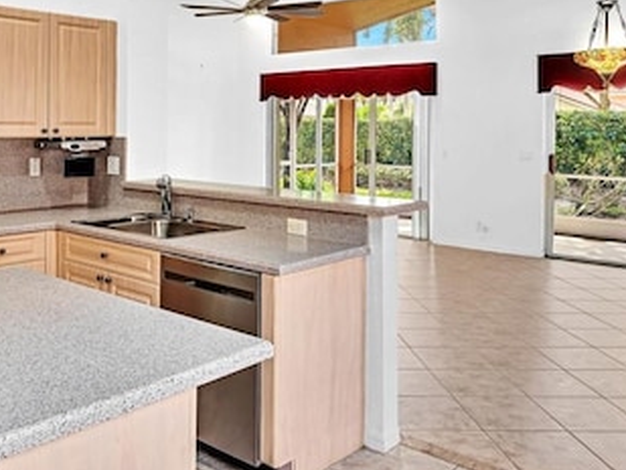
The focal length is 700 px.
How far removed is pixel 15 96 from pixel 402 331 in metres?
3.11

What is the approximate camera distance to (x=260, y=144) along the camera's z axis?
10.1 m

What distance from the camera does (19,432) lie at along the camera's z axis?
1.22 m

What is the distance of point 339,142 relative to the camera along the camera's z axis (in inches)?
382

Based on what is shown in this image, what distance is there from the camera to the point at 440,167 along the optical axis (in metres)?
8.58

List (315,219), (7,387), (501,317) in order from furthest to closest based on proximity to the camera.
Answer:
1. (501,317)
2. (315,219)
3. (7,387)

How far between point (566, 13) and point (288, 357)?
240 inches

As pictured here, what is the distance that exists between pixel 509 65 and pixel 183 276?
5.97 meters

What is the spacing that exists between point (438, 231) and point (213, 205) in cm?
535

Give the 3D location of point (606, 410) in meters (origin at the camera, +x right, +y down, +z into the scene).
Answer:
(1.48, 0.88, 3.98)

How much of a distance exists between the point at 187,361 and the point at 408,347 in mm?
3412

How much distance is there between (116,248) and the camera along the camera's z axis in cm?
337

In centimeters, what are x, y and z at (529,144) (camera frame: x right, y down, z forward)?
(234, -102, 797)

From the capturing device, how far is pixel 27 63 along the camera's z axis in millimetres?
3783

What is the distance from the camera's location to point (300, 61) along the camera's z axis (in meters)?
9.58

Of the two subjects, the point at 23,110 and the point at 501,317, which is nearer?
the point at 23,110

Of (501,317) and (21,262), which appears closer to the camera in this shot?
(21,262)

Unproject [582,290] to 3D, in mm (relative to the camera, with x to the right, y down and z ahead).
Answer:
(2324, 453, 6625)

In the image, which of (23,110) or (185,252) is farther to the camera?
(23,110)

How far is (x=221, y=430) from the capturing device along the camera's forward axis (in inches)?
120

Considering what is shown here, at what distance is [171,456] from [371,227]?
1.79 meters

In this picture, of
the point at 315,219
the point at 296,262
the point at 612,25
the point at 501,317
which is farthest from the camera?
the point at 612,25

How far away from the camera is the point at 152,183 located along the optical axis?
422 cm
